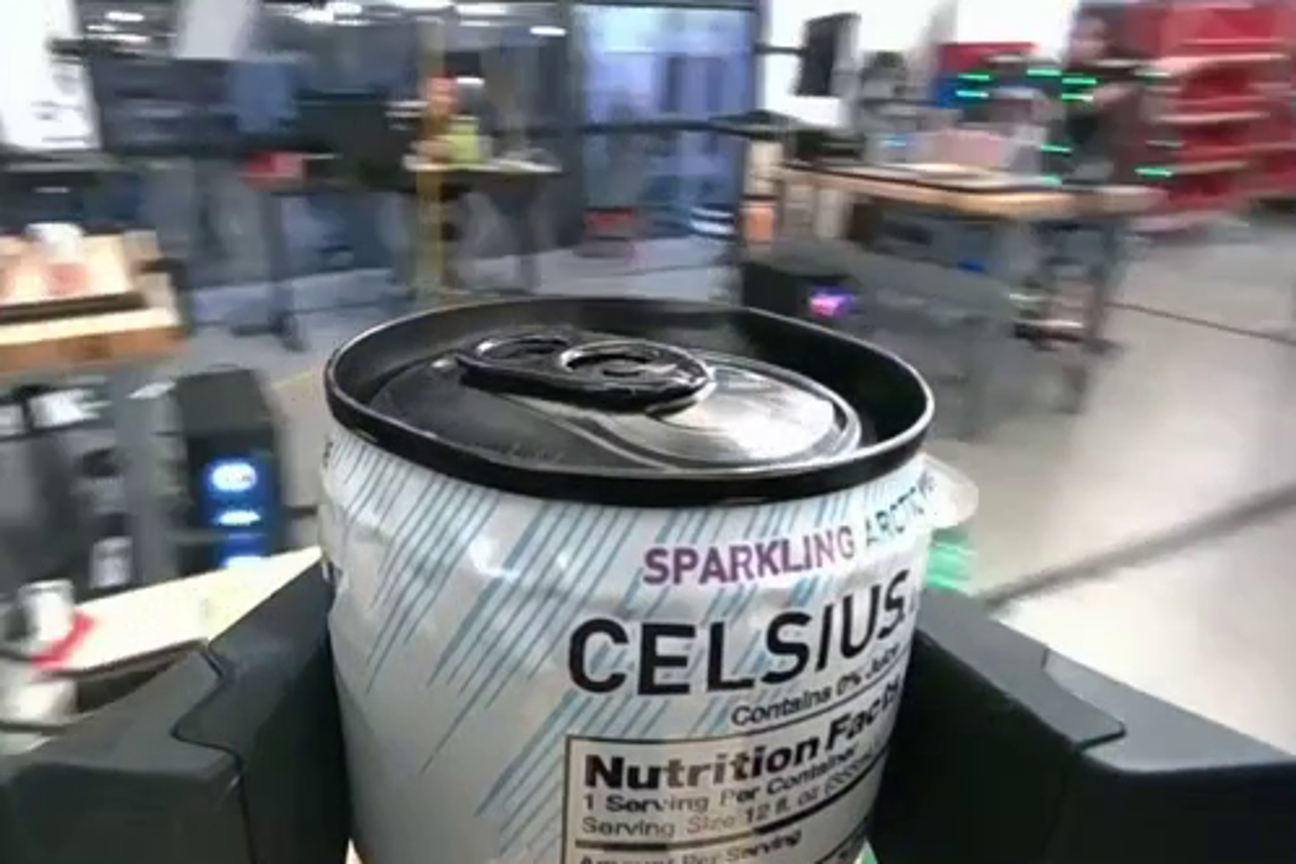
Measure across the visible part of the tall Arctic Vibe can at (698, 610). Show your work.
Actual size ≈ 4.9 cm
Edges: (334, 610), (914, 610)
Apparent size = 914 - 334 = 580 px
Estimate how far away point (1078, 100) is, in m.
2.91
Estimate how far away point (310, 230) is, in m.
4.11
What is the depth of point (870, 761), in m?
0.07
